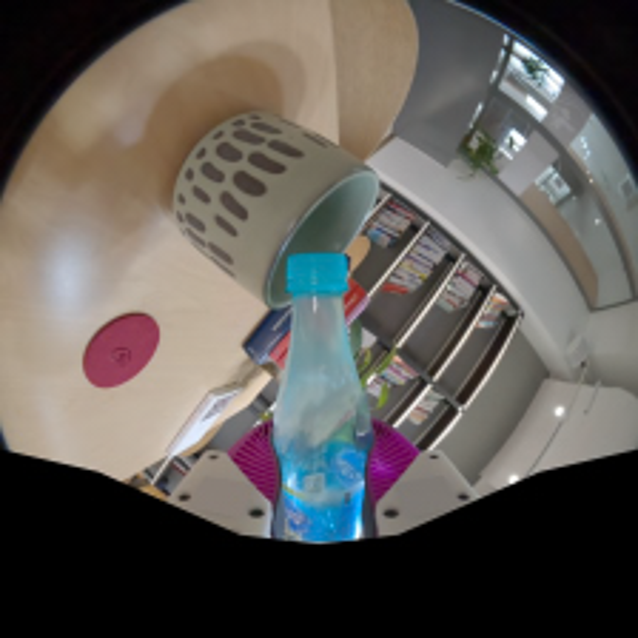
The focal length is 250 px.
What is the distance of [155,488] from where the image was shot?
120.6cm

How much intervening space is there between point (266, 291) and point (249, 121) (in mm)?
94

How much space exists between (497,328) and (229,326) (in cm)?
251.7

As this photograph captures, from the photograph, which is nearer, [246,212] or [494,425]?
[246,212]

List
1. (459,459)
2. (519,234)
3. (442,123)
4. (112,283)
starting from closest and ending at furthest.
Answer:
1. (112,283)
2. (442,123)
3. (519,234)
4. (459,459)

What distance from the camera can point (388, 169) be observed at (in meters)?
1.842

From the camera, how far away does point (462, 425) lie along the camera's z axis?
197.0 cm

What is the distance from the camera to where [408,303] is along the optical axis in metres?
2.122

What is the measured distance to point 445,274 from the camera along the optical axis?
2.093m

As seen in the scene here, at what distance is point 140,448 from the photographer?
31.5 centimetres

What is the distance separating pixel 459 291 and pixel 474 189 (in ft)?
3.341

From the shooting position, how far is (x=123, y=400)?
0.660 ft

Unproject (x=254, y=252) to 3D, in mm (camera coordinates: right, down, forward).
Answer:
(-26, -27, 97)

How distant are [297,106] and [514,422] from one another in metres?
3.123

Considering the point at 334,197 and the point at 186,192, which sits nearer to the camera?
the point at 186,192

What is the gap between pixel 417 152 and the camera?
6.021 ft

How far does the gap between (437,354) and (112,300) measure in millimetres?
2279

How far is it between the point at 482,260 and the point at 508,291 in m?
0.395

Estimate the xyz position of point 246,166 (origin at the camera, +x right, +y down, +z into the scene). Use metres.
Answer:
(-0.032, -0.065, 0.089)

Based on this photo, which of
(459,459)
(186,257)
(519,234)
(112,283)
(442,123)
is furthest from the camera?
(459,459)

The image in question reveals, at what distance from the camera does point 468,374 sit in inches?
78.58

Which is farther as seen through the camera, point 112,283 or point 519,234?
point 519,234

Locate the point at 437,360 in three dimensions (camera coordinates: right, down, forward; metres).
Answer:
(1.035, 0.371, 2.008)
